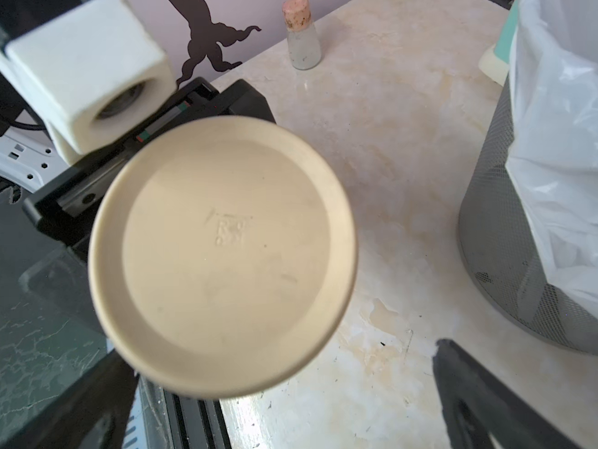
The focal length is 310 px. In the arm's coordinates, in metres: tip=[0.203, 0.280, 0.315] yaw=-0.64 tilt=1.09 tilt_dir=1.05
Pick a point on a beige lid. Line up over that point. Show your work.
Beige lid: pixel (224, 241)
Where the gripper would land: (286, 362)
Gap right in the picture: about -0.015 m
Gap up in the picture: about 0.029 m
Picture right, in the arm's axes = (cos(yaw), sin(yaw)) = (cos(-0.64), sin(-0.64)) = (0.802, -0.597)
Picture up, in the arm's axes = (-sin(yaw), cos(yaw)) = (0.597, 0.802)
Move = gap right * picture right + gap up * picture up = -0.015 * (0.802, -0.597) + 0.029 * (0.597, 0.802) = (0.005, 0.032) m
New position = tip + move = (0.203, 0.280) + (0.005, 0.032) = (0.208, 0.312) m
Length of the move = sqrt(0.005^2 + 0.032^2) = 0.032 m
Lined up before the move (within 0.02 m)? 0.032 >= 0.02, so no
